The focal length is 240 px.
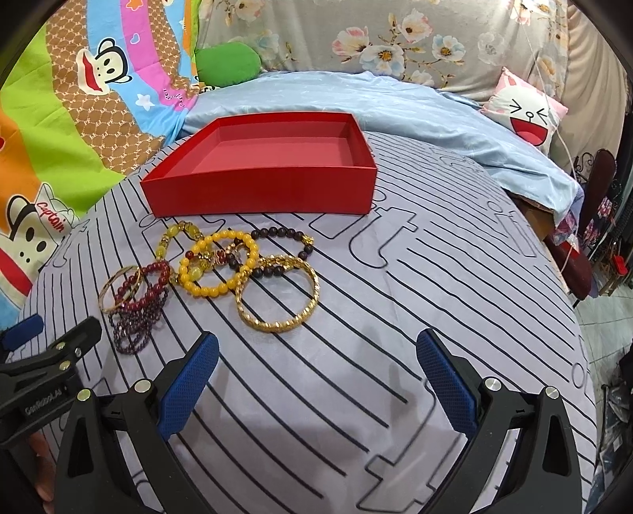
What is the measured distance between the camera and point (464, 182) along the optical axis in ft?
0.996

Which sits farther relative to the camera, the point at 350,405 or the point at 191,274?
the point at 191,274

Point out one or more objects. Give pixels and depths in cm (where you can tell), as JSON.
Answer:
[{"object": "cartoon cushion", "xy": [526, 114]}, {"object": "dark bead bracelet", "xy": [277, 231]}, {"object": "braided gold bangle", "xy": [277, 324]}, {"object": "light blue sheet", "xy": [395, 107], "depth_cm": 50.8}]

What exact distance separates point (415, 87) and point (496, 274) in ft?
3.524

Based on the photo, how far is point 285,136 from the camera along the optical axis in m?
0.378

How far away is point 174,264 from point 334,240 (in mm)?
145

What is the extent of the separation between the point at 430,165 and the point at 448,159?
0.071 metres

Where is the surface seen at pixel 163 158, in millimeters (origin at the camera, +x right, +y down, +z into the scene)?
(-293, -206, 367)

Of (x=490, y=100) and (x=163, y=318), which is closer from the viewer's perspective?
(x=163, y=318)

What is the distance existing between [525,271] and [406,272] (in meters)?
0.146

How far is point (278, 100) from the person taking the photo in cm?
49.5

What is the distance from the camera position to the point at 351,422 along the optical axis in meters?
0.116

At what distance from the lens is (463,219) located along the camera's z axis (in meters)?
0.238

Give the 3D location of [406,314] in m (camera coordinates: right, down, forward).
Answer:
(0.062, 0.034, 0.162)

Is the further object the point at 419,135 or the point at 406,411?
the point at 419,135

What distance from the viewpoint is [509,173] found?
42.7 cm

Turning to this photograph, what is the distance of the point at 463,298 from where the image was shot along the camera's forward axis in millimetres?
170

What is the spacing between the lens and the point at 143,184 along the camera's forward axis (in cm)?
19.9
